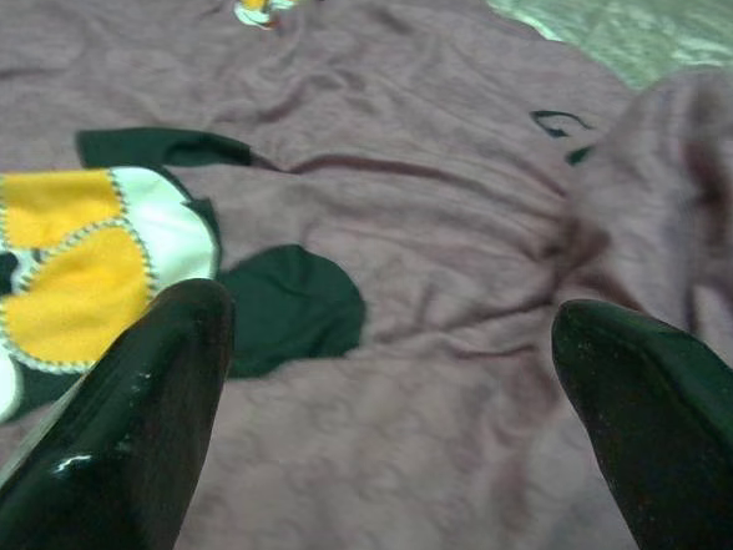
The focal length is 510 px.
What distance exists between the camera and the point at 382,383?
202 mm

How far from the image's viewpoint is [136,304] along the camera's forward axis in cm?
24.1

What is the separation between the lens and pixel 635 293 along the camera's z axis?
19.9cm

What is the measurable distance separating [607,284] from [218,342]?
17.3 centimetres

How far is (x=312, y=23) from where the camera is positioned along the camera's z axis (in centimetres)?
48.6

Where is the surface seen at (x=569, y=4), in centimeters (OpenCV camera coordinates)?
(27.1, -36.2, 67.9)

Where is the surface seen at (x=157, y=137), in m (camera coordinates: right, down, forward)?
(-0.133, -0.087, 0.321)

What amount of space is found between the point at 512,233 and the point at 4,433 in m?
0.266

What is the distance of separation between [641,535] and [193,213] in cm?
25.1

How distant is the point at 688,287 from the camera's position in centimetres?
20.7

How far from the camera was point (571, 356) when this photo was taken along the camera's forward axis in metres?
0.095

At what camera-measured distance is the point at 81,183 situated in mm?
284

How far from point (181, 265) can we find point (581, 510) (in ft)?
0.674

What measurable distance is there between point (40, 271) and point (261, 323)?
4.54 inches

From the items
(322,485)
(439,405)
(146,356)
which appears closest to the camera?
(146,356)

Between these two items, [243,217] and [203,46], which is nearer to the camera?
[243,217]

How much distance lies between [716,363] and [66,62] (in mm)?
481

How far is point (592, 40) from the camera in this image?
60.3 cm

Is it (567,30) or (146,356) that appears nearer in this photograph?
(146,356)

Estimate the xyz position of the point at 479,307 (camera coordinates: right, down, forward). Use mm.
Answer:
(56, 16, 254)

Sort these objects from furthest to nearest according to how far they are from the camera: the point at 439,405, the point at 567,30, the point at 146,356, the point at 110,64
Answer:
the point at 567,30 > the point at 110,64 > the point at 439,405 > the point at 146,356

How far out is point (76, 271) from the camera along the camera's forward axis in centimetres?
25.1

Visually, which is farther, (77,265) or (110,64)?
(110,64)
